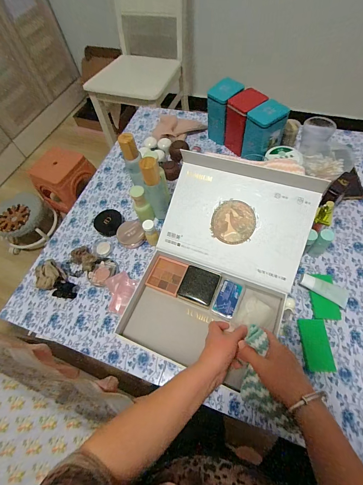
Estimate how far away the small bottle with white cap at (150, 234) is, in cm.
55.1
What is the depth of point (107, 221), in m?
0.609
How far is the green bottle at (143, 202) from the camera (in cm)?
57.0
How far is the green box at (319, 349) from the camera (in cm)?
44.9
